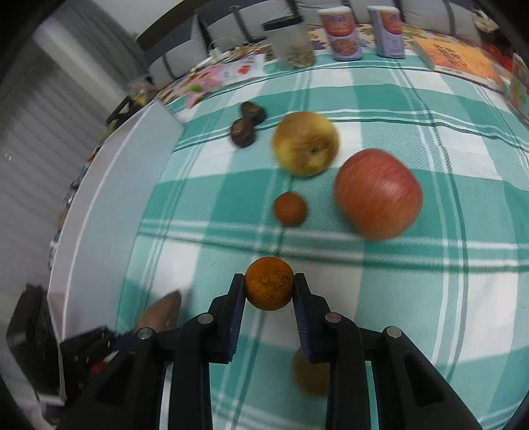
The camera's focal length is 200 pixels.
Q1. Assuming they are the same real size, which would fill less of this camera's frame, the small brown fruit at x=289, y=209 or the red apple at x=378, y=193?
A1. the small brown fruit

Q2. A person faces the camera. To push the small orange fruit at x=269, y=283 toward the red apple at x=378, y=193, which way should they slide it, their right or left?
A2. left

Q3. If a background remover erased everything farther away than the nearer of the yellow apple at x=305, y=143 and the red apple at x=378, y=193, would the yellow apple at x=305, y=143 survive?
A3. no

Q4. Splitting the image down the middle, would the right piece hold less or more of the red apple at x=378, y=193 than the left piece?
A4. more

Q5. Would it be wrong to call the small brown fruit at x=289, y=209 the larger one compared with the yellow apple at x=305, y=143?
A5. yes

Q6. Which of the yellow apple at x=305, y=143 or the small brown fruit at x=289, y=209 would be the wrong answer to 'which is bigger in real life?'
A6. the small brown fruit

